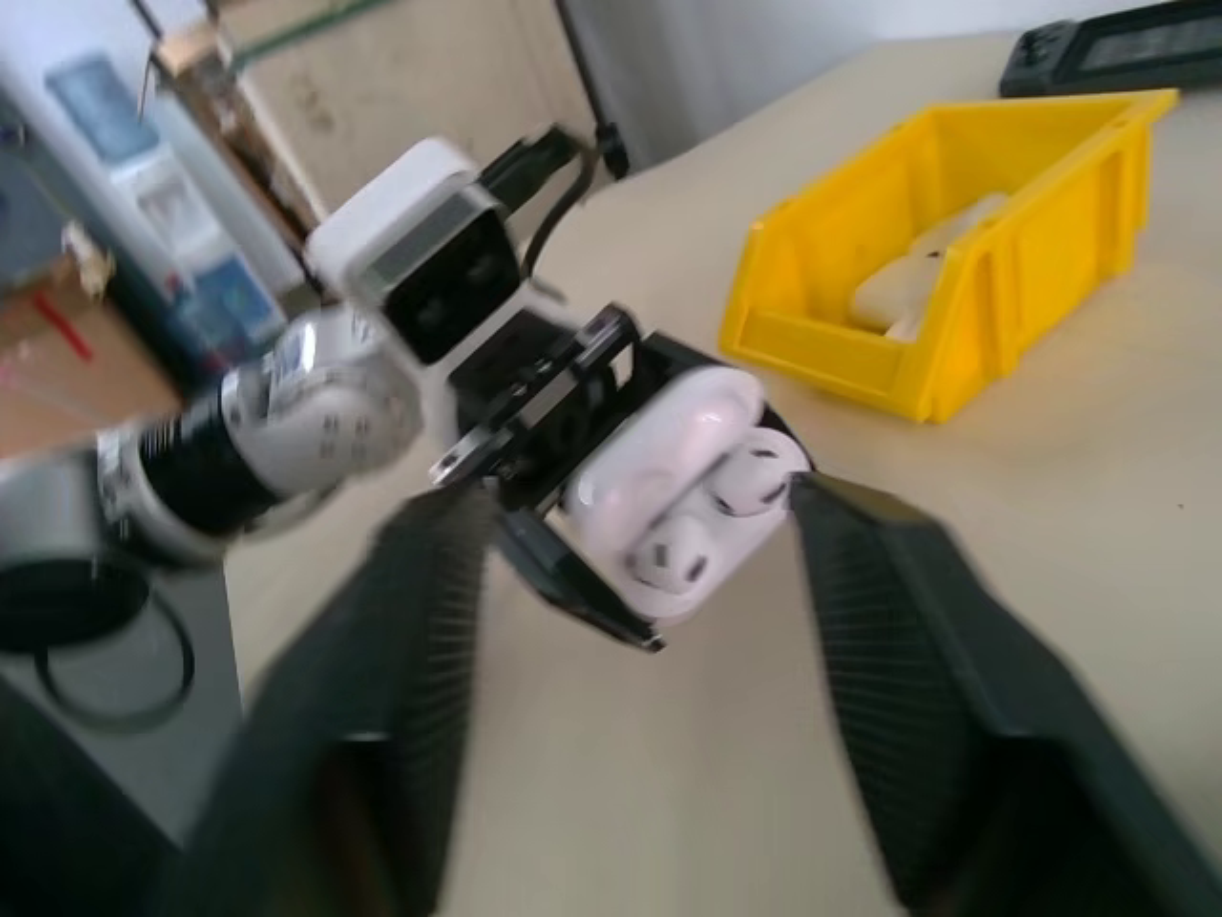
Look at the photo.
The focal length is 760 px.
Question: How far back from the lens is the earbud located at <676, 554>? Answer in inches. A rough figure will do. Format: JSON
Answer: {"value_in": 7}

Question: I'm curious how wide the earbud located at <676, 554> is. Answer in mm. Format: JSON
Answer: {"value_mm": 19}

